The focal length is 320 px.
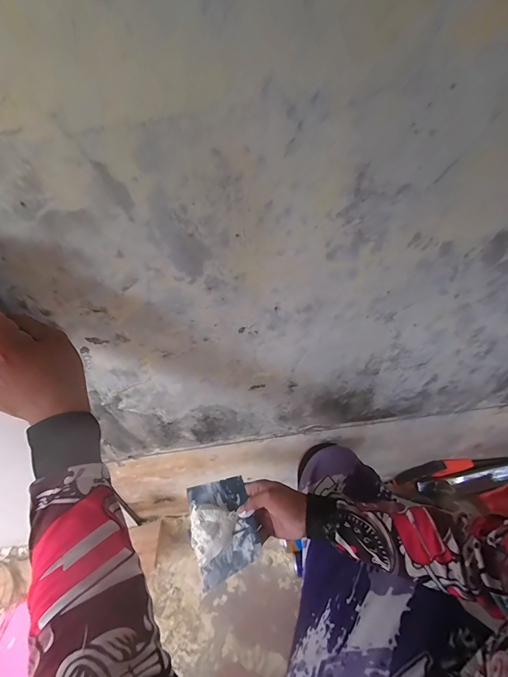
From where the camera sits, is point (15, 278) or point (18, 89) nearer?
point (18, 89)

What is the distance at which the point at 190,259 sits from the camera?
1.106 feet

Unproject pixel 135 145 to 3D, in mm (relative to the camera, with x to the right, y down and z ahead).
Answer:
(-97, -157, 260)

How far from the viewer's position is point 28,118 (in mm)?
240

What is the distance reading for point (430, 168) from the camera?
0.31 meters

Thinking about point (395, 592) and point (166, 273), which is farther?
point (395, 592)

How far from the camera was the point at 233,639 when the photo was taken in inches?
25.93

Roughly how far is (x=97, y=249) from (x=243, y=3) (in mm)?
226

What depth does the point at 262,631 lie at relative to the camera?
0.66 meters

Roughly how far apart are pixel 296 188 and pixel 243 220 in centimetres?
5.9

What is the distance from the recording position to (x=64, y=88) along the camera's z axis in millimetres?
232

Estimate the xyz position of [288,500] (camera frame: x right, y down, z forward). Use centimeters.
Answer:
(5.4, 25.3, 50.1)

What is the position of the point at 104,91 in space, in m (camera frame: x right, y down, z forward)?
(-0.110, -0.182, 0.236)

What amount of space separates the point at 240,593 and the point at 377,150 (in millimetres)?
856

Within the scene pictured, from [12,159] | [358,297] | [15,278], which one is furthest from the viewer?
[358,297]

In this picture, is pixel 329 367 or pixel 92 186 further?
pixel 329 367

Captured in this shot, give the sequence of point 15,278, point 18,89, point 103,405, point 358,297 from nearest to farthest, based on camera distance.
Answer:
point 18,89 < point 15,278 < point 358,297 < point 103,405

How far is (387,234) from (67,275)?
1.133ft

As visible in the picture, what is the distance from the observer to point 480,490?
863mm

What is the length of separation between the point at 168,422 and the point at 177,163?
401mm

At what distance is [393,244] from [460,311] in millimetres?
184

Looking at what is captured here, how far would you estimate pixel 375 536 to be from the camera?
18.09 inches

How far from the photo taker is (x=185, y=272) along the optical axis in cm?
34.7
